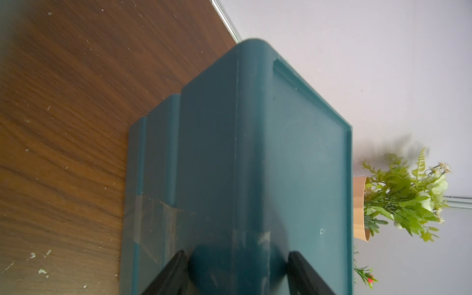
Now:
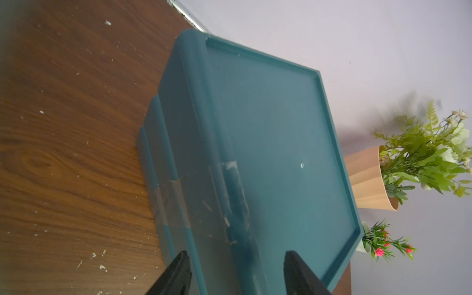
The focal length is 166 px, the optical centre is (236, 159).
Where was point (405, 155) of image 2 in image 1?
[387, 192]
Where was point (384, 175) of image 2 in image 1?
[364, 206]
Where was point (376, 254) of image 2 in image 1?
hidden
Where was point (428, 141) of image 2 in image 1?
[411, 185]
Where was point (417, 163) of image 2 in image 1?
[397, 203]
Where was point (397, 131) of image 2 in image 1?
[384, 167]
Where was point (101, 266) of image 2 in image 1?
[40, 270]
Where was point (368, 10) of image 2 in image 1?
[395, 43]
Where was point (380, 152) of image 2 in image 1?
[366, 184]
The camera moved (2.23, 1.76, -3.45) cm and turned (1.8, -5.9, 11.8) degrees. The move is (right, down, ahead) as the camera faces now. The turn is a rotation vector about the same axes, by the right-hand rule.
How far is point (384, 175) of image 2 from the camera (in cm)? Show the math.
In image 1: (364, 206)
Lens distortion: small
Corrected for the turn = (364, 206) rotated by (-1.8, 5.9, -11.8) degrees = (403, 184)
Parallax in x = 403 - 384 = 19 px
Pixels from centre = 403 - 236 = 167 px
Depth = (focal length × move right - pixels from centre × move ahead) / parallax = (166 × 2.23 - 167 × (-3.45)) / 19 = (370.18 - (-576.15)) / 19 = 946.33 / 19 = 49.8 cm
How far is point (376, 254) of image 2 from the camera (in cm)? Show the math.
In image 1: hidden, so can't triangulate
Depth ≈ 52.3 cm
